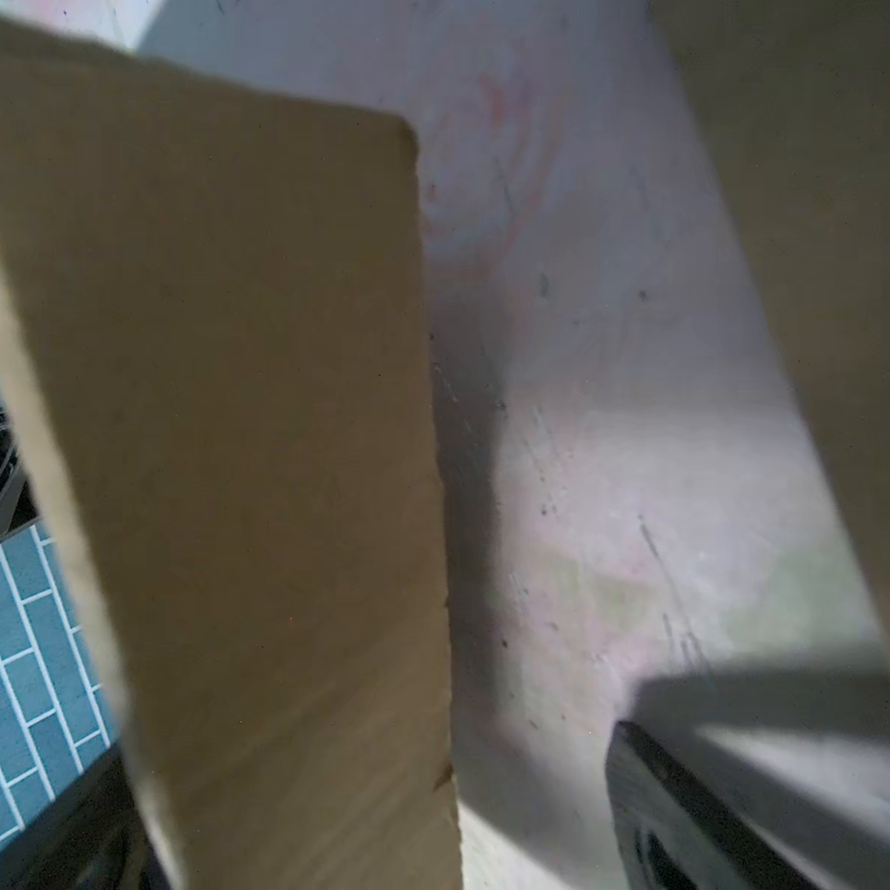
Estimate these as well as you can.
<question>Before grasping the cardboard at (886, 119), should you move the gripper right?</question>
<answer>Yep</answer>
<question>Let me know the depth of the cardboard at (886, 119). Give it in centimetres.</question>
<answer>About 5.2 cm</answer>
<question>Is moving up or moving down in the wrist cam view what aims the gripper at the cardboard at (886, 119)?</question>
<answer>Up</answer>
